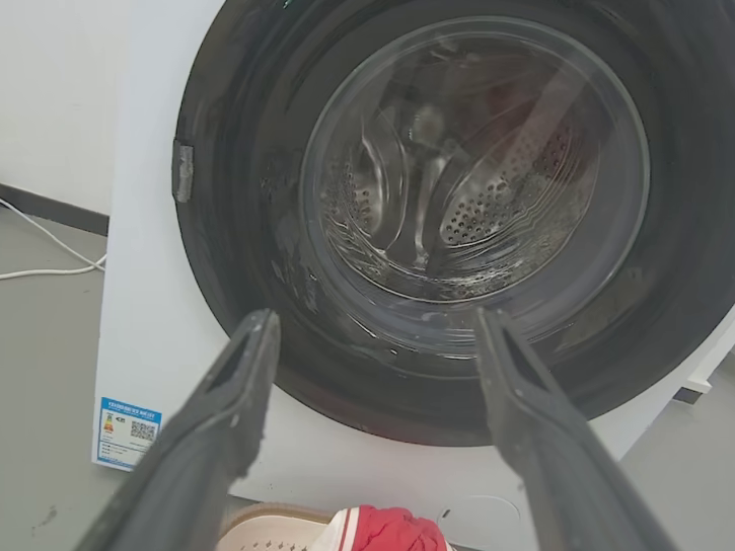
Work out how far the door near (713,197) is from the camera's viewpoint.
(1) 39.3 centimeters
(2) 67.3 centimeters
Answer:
(1)
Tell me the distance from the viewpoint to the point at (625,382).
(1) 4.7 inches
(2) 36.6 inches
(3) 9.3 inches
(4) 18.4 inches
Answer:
(4)
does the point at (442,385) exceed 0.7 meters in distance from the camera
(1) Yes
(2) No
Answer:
(2)
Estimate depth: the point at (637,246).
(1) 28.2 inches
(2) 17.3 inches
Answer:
(2)
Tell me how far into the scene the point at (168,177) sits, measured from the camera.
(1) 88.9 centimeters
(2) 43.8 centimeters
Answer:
(2)
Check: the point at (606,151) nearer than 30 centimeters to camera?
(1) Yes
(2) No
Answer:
(2)
